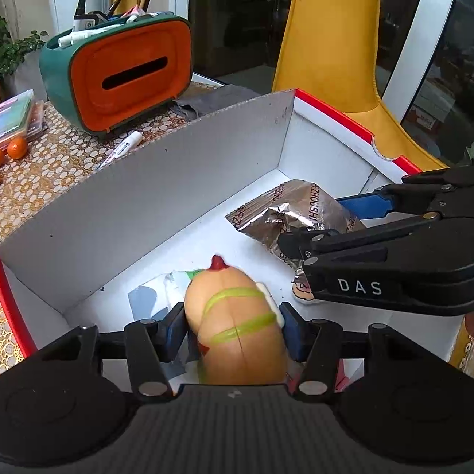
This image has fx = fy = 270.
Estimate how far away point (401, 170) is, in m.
0.191
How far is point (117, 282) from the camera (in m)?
0.223
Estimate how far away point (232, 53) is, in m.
1.555
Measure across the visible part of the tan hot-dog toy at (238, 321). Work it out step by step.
Actual span ~ 3.8 cm
Edges: (195, 333), (272, 312)
Apparent span = sqrt((272 - 195)**2 + (333 - 312)**2) = 80 px
